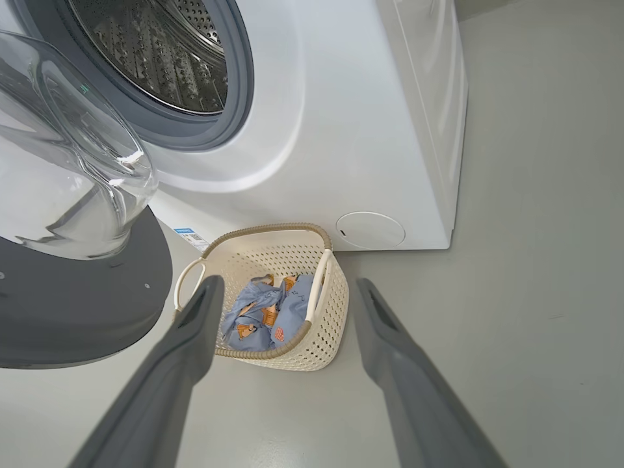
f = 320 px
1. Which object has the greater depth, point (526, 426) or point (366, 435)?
point (366, 435)
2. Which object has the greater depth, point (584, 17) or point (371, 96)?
point (584, 17)
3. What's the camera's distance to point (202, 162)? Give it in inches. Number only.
20.1
